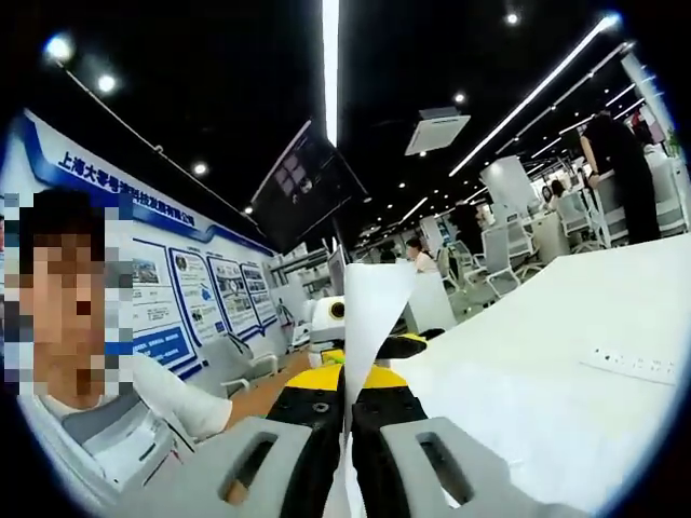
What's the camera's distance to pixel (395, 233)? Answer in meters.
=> 5.47 m
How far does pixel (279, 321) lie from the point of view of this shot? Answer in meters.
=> 4.41 m
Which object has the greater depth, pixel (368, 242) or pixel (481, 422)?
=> pixel (368, 242)
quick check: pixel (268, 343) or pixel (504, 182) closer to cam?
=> pixel (268, 343)
